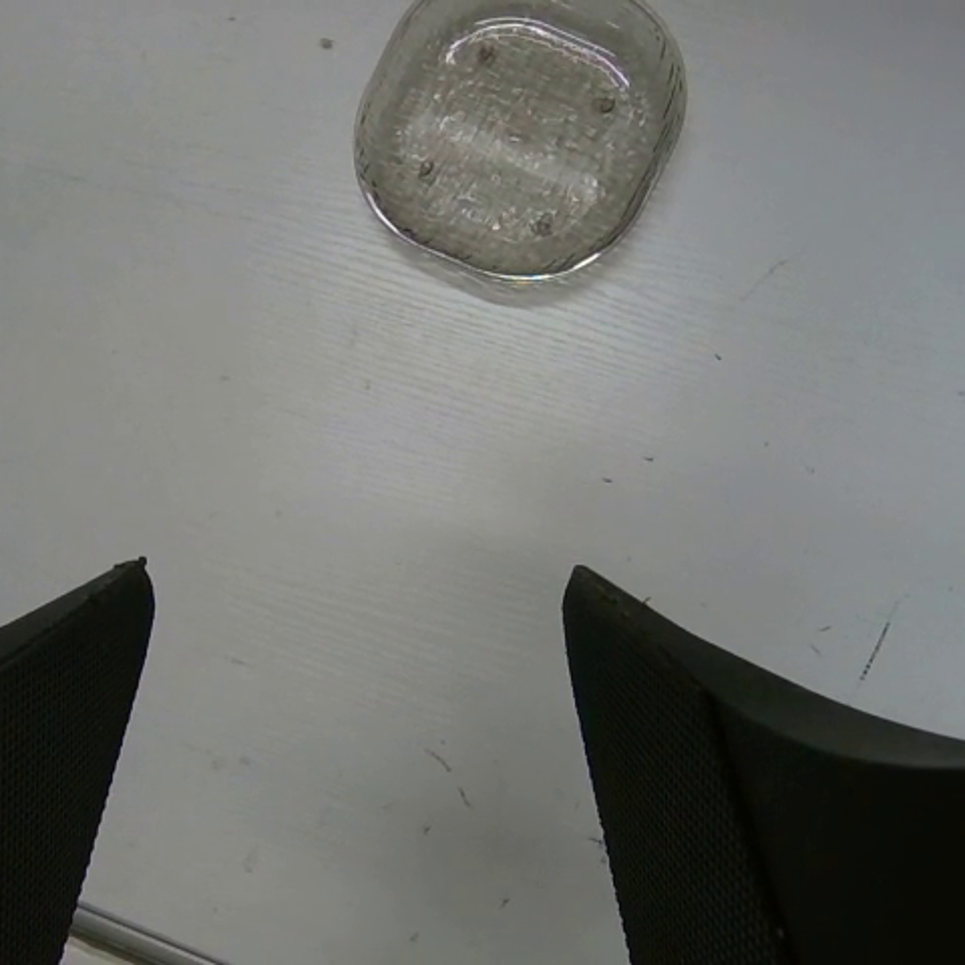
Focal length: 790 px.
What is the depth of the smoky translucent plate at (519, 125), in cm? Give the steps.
Real span: about 15.6 cm
Opposite edges: (356, 140), (674, 140)
Apparent span = 674 - 356 = 318 px
Distance from the camera = focal length * real span / apparent span = 790 * 15.6 / 318 = 38.8 cm
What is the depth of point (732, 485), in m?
0.368
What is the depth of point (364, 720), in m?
0.400
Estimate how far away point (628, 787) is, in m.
0.109
